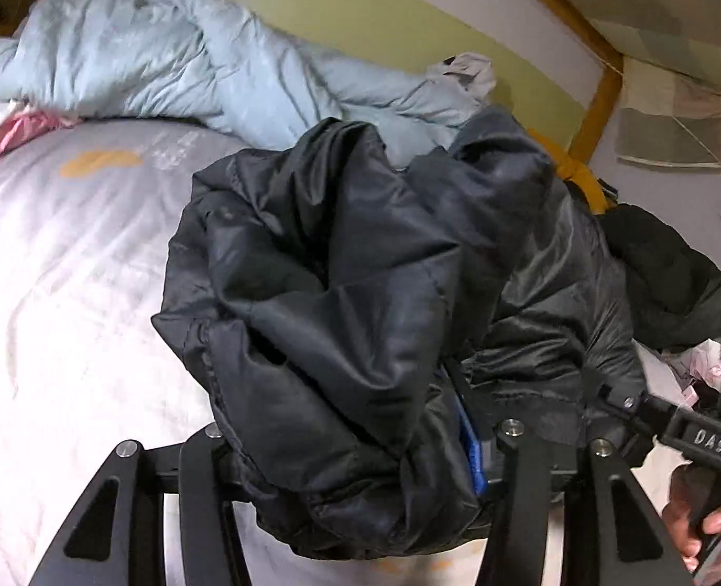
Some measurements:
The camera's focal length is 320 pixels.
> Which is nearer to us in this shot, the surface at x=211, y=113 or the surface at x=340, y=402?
The surface at x=340, y=402
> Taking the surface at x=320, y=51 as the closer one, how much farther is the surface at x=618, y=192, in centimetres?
34.8 cm
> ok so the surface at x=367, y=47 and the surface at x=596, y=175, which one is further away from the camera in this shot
The surface at x=596, y=175
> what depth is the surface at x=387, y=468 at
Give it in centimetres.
6.8 cm
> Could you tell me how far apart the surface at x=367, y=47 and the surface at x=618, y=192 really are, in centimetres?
108.4 cm
